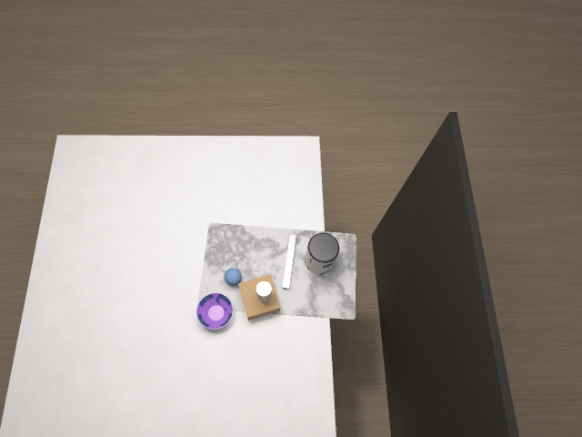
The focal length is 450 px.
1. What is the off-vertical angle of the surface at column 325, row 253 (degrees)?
90
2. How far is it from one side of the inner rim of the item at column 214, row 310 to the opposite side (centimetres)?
8
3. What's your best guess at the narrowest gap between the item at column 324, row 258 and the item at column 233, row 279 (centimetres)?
16
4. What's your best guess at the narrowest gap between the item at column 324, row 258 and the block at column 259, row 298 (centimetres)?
9
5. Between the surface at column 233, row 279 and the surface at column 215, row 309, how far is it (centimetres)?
9
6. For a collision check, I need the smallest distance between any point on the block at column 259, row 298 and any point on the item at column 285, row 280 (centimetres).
2
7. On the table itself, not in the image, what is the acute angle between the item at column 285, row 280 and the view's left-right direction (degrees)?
82
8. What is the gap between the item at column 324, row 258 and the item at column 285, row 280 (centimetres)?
3
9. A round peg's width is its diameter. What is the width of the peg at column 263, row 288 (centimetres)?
3
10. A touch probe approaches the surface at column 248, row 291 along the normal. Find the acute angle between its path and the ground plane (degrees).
90
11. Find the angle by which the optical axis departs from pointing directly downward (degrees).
22
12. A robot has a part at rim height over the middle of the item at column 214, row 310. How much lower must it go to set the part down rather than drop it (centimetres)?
3
